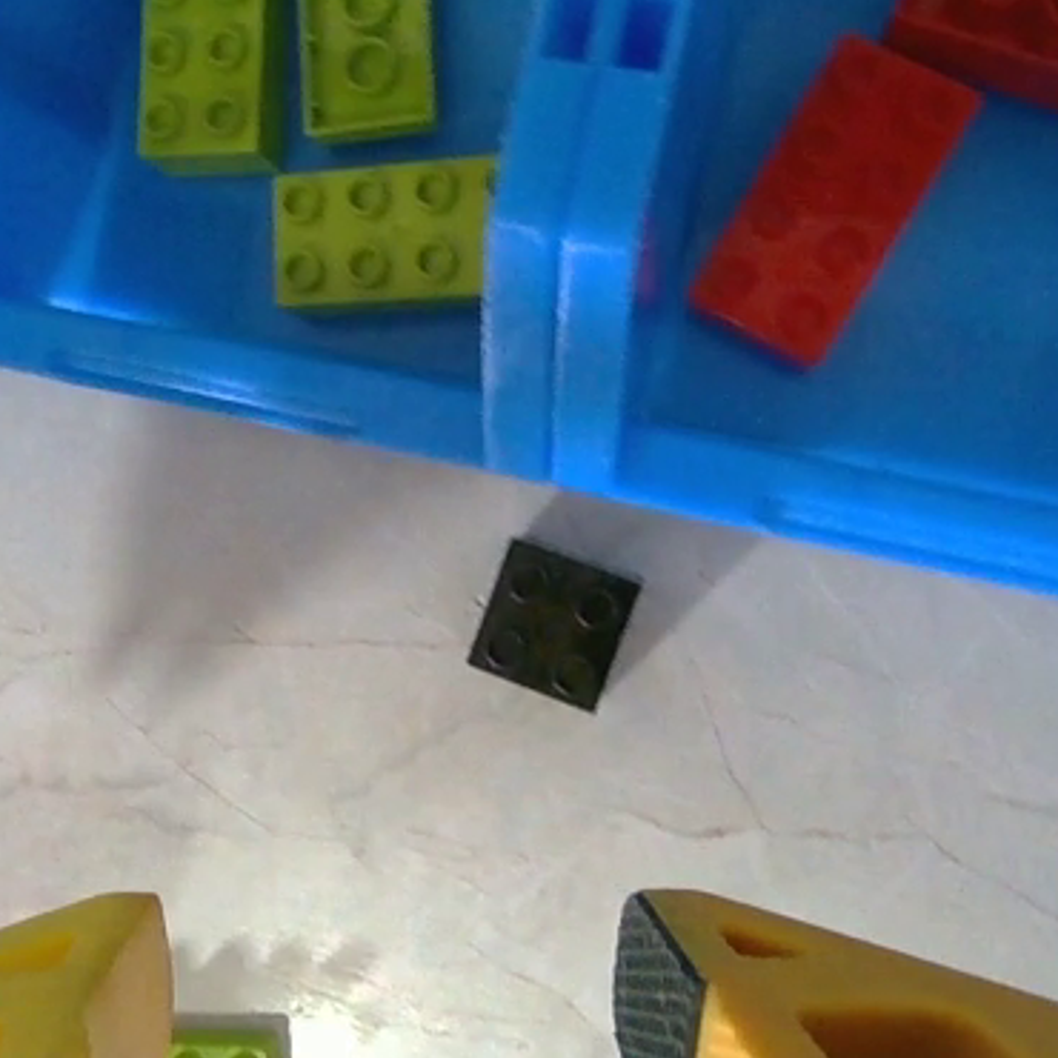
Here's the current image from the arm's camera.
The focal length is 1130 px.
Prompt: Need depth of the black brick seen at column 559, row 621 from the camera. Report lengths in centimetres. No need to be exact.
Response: 26 centimetres

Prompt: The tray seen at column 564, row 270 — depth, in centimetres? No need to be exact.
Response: 17 centimetres

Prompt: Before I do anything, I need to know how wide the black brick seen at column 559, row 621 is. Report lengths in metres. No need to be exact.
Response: 0.03 metres

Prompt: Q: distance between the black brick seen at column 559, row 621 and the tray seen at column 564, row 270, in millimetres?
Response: 107 millimetres

